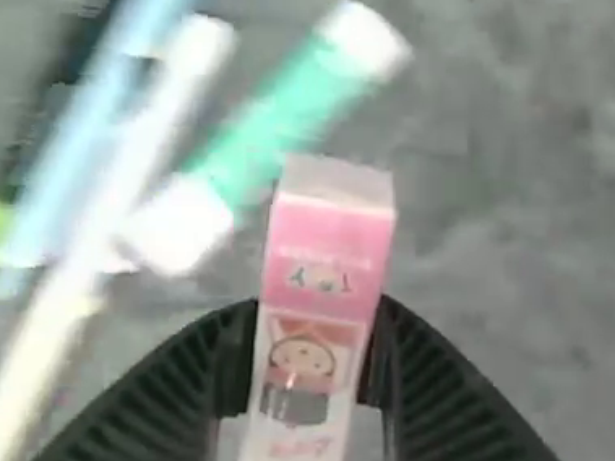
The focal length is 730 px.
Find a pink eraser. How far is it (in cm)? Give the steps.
Location: (325, 237)
Opposite edges: (255, 335), (364, 354)
Apparent size = sqrt((364 - 255)^2 + (354 - 335)^2) = 111 px
Real size: about 1.8 cm
Distance from the camera = focal length * real size / apparent size = 730 * 1.8 / 111 = 11.8 cm
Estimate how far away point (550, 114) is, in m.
0.204
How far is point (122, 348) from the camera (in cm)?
20.1
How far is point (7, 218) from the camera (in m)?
0.189
